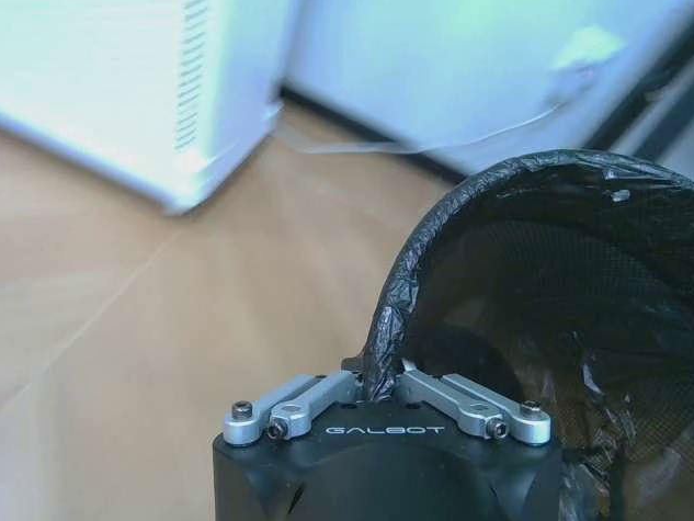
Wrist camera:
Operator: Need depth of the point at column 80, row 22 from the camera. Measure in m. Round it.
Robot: 0.55 m.
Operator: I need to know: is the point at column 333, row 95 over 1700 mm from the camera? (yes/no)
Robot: No.
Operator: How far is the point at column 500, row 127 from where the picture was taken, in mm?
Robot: 986 mm.
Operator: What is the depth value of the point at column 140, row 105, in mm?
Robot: 603 mm.
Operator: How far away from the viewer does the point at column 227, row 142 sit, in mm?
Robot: 684 mm.
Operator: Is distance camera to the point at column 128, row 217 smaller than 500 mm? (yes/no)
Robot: No.
